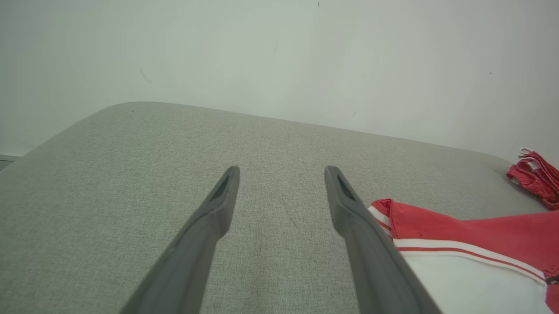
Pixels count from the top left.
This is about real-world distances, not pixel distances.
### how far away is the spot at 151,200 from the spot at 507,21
Around 89.7 centimetres, point to point.

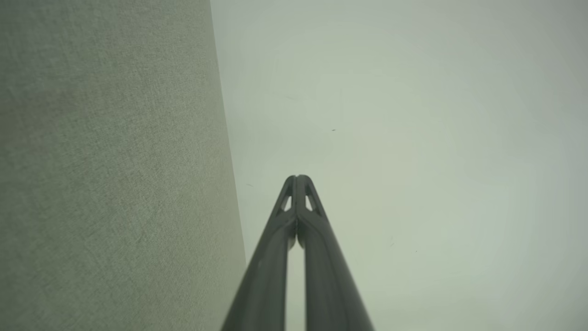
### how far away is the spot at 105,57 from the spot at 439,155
Around 68.1 centimetres, point to point.

